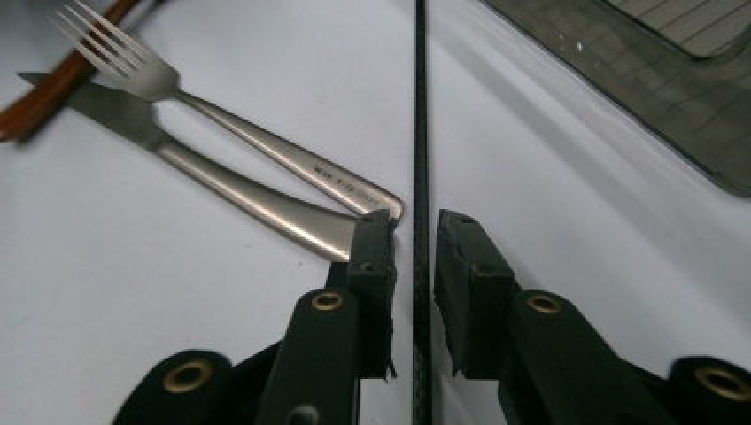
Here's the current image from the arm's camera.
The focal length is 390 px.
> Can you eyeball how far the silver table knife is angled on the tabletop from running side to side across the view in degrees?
33°.
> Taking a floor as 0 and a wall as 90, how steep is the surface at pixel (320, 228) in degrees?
0°.
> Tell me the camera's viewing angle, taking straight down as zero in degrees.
28°.
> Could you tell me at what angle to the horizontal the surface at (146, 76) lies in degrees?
5°.
